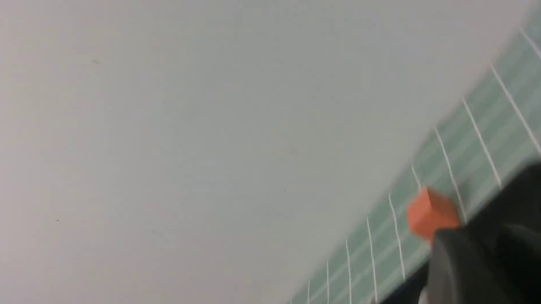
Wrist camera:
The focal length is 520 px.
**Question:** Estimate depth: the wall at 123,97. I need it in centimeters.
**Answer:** 60.1

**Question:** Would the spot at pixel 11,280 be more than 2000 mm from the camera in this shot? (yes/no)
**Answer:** no

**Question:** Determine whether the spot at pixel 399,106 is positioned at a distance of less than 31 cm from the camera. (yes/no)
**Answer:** no

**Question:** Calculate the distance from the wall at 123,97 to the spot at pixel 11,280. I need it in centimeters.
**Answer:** 36.4

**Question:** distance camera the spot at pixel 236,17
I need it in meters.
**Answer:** 0.547

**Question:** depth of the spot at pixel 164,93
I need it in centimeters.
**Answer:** 59.8

